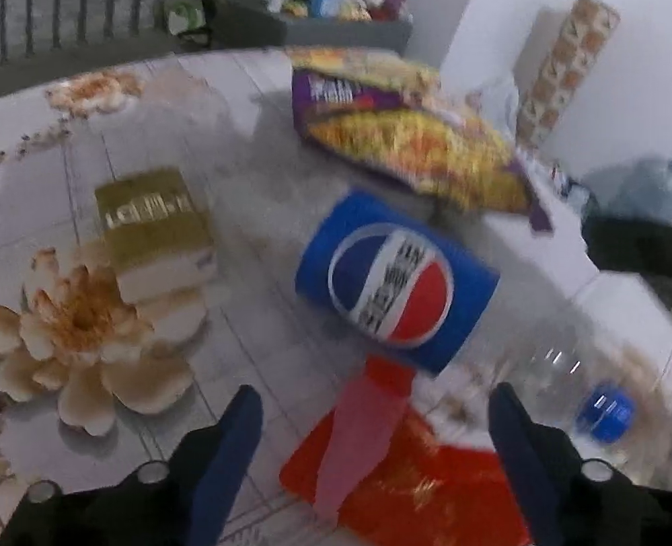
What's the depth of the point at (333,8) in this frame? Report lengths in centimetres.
100.0 cm
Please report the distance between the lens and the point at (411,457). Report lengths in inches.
6.1 in
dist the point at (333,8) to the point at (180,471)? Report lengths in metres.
1.216 m
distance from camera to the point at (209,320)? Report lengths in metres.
0.210 m
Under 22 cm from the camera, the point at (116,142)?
no
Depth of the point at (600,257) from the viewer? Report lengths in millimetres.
126 mm
